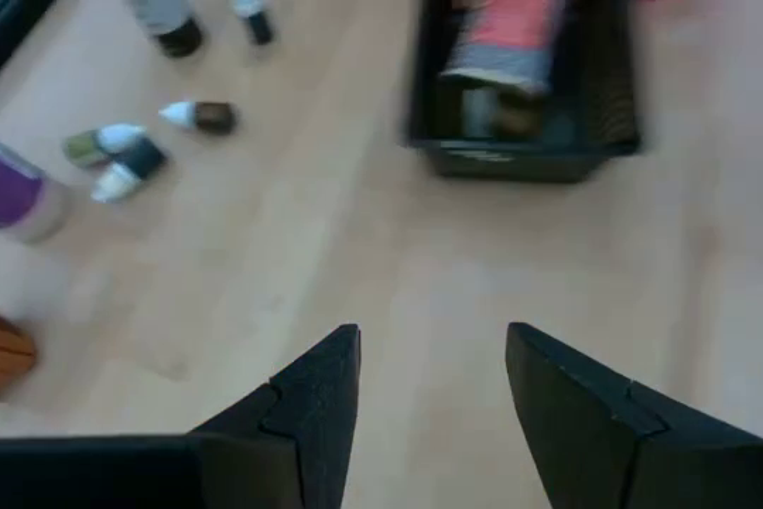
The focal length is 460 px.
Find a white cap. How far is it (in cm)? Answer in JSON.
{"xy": [116, 136], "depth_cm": 29.1}
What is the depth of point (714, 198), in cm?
24.3
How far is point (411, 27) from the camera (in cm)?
31.3
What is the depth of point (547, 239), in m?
0.246
